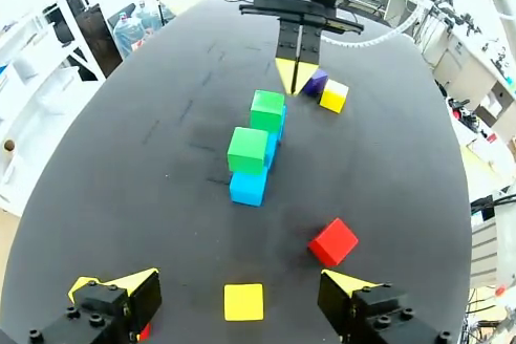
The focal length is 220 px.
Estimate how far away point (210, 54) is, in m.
0.34
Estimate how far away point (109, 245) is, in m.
0.21
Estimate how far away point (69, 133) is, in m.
0.29
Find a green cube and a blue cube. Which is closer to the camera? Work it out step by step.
Green cube: pixel (245, 155), depth ≈ 17.7 cm
Blue cube: pixel (245, 187), depth ≈ 19.7 cm
Compare the depths: 17.7 < 19.7
Closer to the camera: green cube
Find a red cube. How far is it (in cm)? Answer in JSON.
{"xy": [337, 239], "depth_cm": 17.6}
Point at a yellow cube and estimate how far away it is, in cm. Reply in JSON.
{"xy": [243, 298], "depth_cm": 16.2}
